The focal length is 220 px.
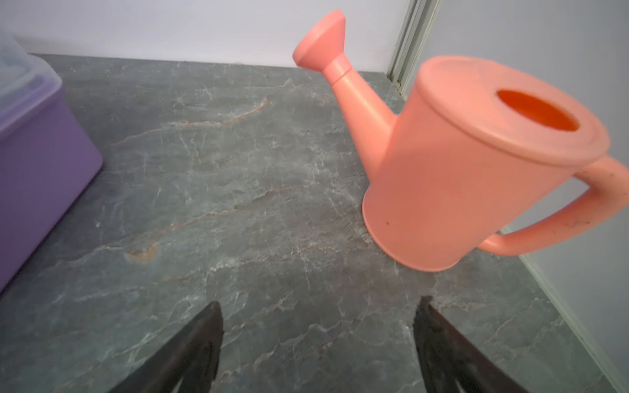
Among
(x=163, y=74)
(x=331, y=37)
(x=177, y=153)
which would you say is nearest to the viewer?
(x=331, y=37)

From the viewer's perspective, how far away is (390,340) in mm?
143

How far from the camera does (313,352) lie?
135 mm

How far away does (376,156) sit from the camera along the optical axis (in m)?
0.162

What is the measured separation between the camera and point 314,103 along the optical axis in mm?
318

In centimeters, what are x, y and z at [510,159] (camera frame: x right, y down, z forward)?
(8.4, -1.3, 9.5)

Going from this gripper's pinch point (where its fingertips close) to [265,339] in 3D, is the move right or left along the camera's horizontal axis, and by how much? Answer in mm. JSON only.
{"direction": "left", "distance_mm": 31}

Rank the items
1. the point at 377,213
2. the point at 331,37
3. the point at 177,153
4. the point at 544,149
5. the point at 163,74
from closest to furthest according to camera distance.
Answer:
the point at 544,149 < the point at 331,37 < the point at 377,213 < the point at 177,153 < the point at 163,74

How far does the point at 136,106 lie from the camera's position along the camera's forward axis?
0.888 feet

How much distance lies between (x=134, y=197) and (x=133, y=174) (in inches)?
1.12

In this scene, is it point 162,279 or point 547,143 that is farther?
point 162,279

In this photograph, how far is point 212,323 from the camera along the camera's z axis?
87 mm

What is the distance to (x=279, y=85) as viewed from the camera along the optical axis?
0.339 m

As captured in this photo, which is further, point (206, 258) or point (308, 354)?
point (206, 258)

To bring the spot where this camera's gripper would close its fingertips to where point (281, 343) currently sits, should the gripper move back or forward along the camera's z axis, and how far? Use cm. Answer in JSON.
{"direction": "forward", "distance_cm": 4.2}

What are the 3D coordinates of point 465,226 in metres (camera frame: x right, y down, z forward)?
(0.089, 0.019, 0.130)

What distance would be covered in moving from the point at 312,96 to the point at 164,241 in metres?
0.257

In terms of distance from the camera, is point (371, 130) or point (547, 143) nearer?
point (547, 143)

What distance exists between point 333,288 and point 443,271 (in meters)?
0.089

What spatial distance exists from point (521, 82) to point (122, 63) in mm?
476

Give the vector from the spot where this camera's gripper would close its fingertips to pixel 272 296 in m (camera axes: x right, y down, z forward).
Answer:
(-0.029, 0.016, 0.057)

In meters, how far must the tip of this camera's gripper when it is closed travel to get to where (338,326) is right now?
0.061

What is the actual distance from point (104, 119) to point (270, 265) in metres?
0.256

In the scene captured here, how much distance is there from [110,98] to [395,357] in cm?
39.5

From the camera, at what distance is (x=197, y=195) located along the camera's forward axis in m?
0.199

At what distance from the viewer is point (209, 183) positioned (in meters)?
0.208

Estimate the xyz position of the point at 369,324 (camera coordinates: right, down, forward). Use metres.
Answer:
(0.037, 0.082, 0.148)
